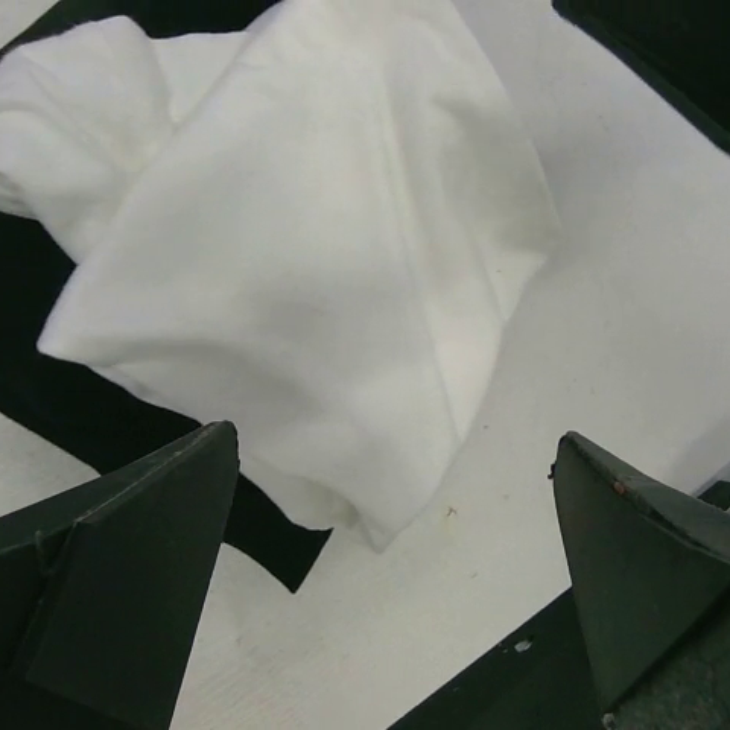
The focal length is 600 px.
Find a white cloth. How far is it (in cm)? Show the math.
Location: (300, 209)
Endpoints: (46, 41), (499, 346)
Apparent span = √((499 - 46)² + (346 - 41)²) = 546 px
True span ≈ 22.5 cm
Distance from the camera = focal length · true span / apparent span = 600 · 22.5 / 546 = 24.7 cm
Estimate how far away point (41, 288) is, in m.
0.25
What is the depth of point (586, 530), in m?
0.12
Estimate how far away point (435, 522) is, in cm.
39.1
